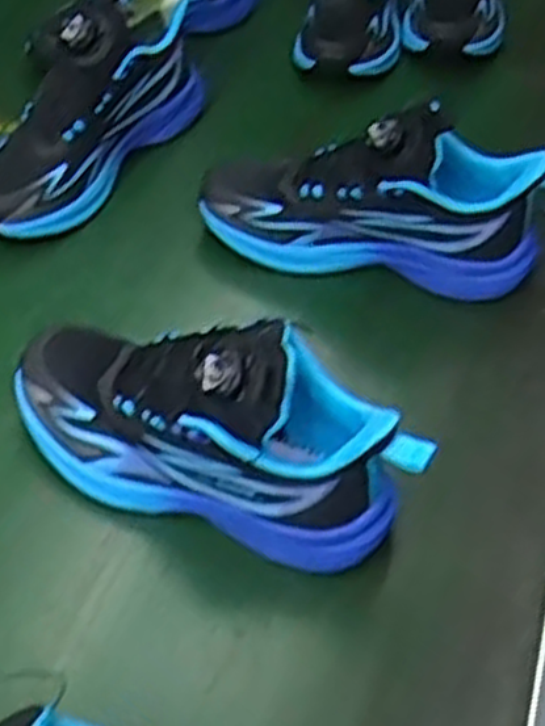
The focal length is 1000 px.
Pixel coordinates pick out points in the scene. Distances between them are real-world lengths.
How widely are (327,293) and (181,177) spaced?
0.178 m

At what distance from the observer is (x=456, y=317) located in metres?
0.713

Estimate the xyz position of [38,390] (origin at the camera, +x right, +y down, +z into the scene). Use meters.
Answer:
(-0.138, 0.016, 0.592)

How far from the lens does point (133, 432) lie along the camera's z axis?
558 mm

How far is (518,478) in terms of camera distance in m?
0.613

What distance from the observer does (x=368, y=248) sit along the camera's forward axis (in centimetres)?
69.0

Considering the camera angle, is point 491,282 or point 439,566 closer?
point 439,566

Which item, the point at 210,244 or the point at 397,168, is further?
the point at 210,244

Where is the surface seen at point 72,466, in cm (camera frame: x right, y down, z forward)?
(-11.6, 6.0, 58.8)

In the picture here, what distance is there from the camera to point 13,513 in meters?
0.596

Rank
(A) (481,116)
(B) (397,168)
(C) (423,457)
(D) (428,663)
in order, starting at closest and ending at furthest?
1. (C) (423,457)
2. (D) (428,663)
3. (B) (397,168)
4. (A) (481,116)

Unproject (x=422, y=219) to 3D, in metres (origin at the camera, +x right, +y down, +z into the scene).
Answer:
(0.099, -0.095, 0.657)

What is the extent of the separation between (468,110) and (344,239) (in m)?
0.281

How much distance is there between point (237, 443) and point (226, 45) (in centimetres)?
52.3

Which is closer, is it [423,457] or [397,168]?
[423,457]

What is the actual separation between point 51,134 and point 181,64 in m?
0.135

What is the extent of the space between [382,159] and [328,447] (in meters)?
0.196

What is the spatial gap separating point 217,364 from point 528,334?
0.288 metres

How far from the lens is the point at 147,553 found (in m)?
0.593

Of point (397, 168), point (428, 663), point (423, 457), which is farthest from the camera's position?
point (397, 168)

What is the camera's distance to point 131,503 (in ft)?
1.919

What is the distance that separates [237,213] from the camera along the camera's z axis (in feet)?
2.287

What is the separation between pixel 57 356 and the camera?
1.963 ft
